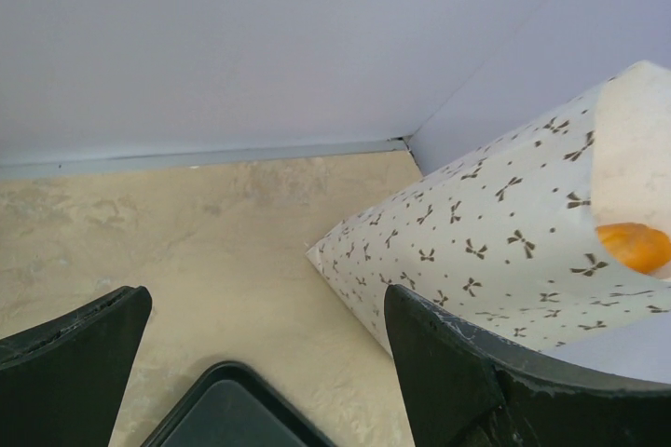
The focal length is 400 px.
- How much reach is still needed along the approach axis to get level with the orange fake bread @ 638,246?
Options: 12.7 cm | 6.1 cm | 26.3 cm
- 12.7 cm
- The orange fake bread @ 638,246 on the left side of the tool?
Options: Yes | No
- No
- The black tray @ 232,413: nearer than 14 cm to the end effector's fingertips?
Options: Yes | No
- No
